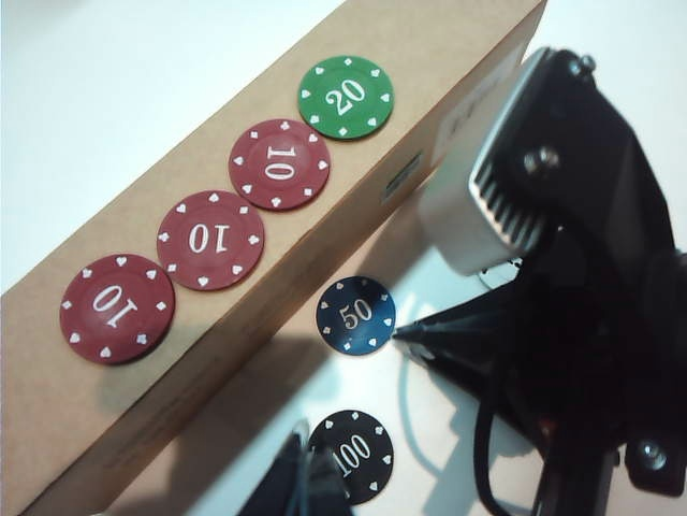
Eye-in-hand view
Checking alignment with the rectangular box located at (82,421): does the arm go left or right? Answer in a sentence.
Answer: I'd say left.
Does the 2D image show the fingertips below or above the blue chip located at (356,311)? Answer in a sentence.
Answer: In the 2D image, the fingertips are below the blue chip located at (356,311).
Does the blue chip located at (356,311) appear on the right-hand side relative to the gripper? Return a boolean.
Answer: true
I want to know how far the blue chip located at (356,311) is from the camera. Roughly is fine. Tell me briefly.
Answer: About 24 centimeters from the camera.
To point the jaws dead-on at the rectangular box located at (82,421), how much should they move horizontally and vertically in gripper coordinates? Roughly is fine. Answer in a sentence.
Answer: The gripper should go 8 centimeters left and 4 centimeters down.
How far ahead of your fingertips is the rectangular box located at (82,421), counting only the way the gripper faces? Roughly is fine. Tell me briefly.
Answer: Looks like 5 centimeters.
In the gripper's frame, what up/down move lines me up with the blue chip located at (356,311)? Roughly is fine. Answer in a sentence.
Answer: In the gripper's frame, the vertical correction needed to align with the blue chip located at (356,311) is 6 centimeters down.
